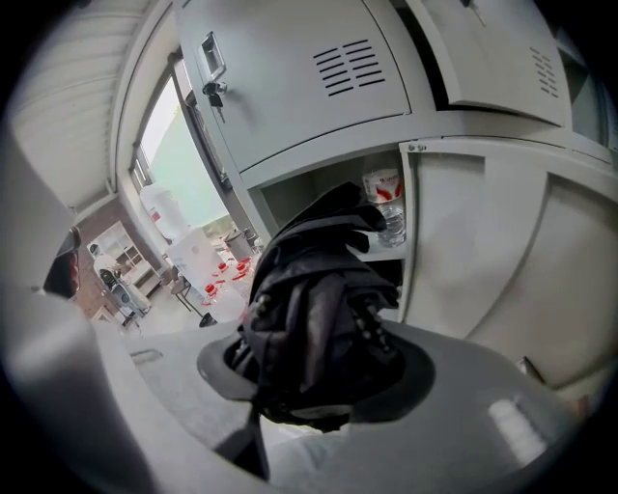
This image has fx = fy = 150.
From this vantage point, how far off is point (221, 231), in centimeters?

about 167.0 centimeters

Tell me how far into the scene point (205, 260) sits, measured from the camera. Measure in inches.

about 42.4 inches

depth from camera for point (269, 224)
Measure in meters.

about 0.272 meters

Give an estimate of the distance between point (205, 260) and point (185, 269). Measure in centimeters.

about 19.8 centimeters

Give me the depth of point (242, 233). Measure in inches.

about 47.9 inches

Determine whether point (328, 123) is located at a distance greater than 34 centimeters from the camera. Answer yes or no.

no

